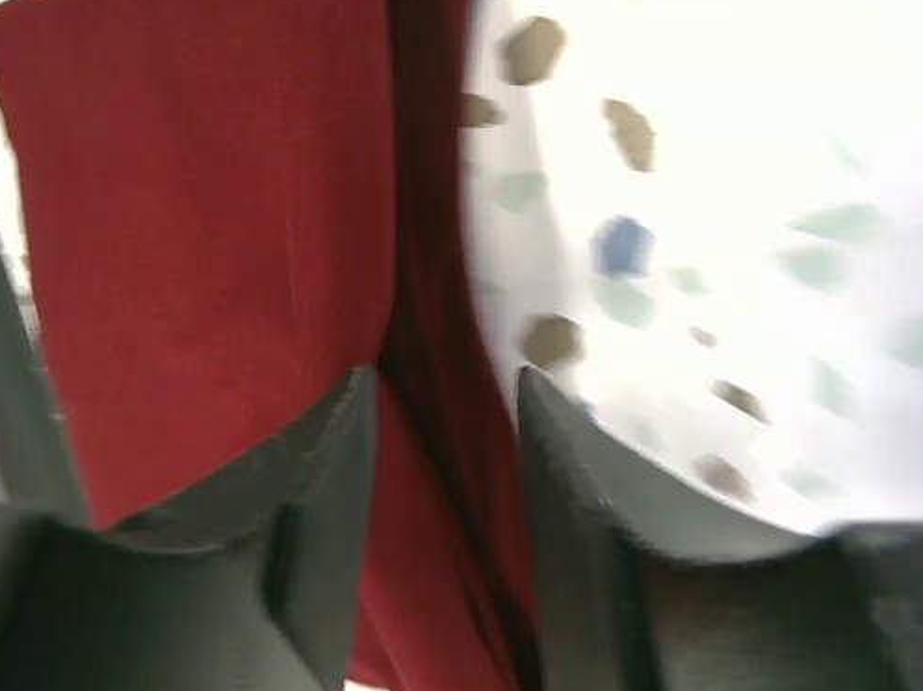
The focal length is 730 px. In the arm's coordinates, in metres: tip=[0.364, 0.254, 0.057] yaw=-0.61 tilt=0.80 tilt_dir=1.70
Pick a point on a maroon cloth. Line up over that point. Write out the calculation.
Maroon cloth: at (231, 101)
Going straight down, the gripper lands at: (547, 321)
Offset right in the picture: about -0.088 m
Offset up in the picture: about 0.052 m
Picture right, in the arm's axes = (cos(yaw), sin(yaw)) = (cos(-0.61), sin(-0.61)) = (0.820, -0.573)
Picture up, in the arm's axes = (-sin(yaw), cos(yaw)) = (0.573, 0.820)
Move = offset right * picture right + offset up * picture up = -0.088 * (0.820, -0.573) + 0.052 * (0.573, 0.820) = (-0.042, 0.093) m
Target = tip + move = (0.364, 0.254) + (-0.042, 0.093) = (0.322, 0.347) m
Length of the move = sqrt((-0.042)^2 + 0.093^2) = 0.102 m
Lined up already (within 0.02 m)? 0.102 >= 0.02, so no
